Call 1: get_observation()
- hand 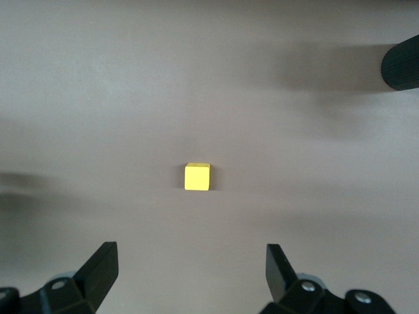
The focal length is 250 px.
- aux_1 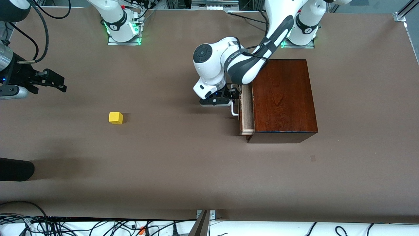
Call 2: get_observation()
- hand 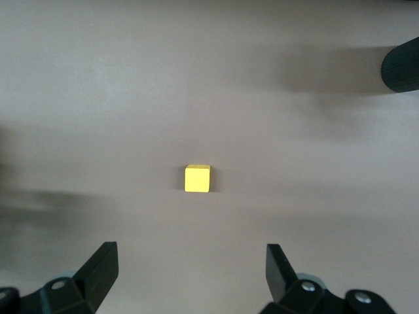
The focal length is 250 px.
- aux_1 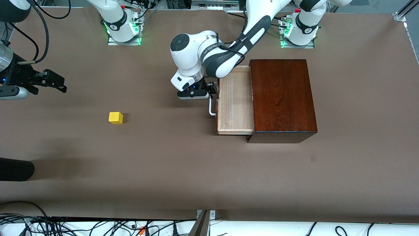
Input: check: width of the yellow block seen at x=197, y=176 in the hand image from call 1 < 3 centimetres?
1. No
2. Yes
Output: 1.
